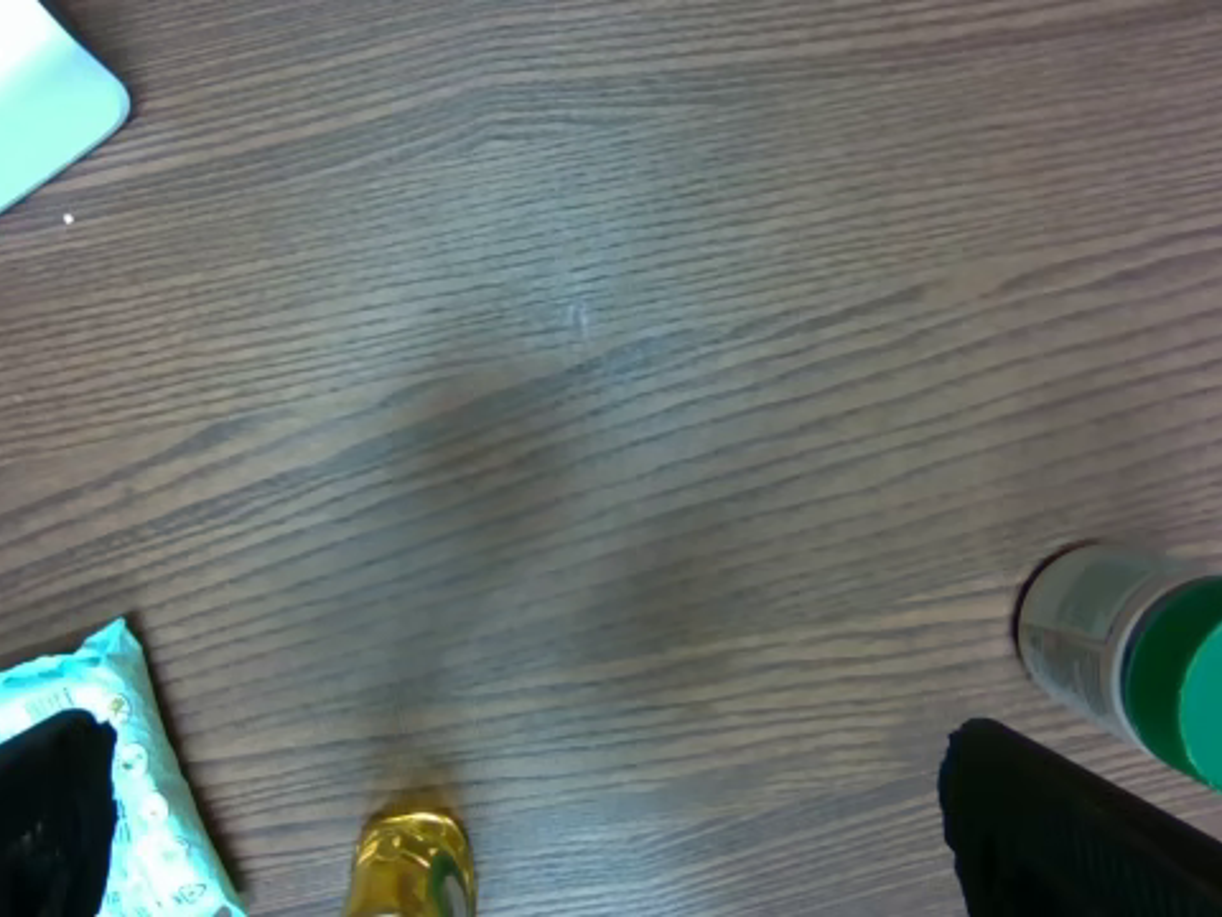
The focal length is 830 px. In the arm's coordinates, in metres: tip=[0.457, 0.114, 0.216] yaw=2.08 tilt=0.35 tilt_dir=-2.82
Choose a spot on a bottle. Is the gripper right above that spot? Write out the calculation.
Bottle: pixel (1202, 661)
Spot straight below the gripper: (512, 498)
Error right in the picture ≈ 0.204 m
Error up in the picture ≈ -0.038 m
Picture right, in the arm's axes = (cos(yaw), sin(yaw)) = (cos(2.08), sin(2.08)) = (-0.487, 0.873)
Picture up, in the arm's axes = (-sin(yaw), cos(yaw)) = (-0.873, -0.487)
Move = error right * picture right + error up * picture up = 0.204 * (-0.487, 0.873) + (-0.038) * (-0.873, -0.487) = (-0.066, 0.197) m
Goal = tip + move = (0.457, 0.114) + (-0.066, 0.197) = (0.391, 0.311) m
Distance to move = sqrt((-0.066)^2 + 0.197^2) = 0.208 m
Lined up (within 0.02 m)? 0.208 >= 0.02, so no
